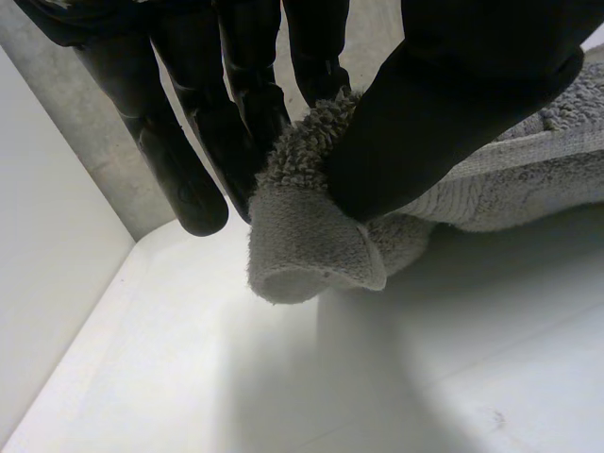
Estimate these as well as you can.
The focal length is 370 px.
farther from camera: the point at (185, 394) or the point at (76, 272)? Looks like the point at (76, 272).
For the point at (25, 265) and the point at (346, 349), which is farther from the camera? The point at (25, 265) is further away.
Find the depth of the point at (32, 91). Looks like 56.4 cm.
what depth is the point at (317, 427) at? The depth is 17.9 cm.
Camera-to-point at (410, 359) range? Approximately 18.9 cm.
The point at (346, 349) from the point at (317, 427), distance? They're about 4.9 cm apart.
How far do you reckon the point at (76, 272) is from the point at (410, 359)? 43.3 cm
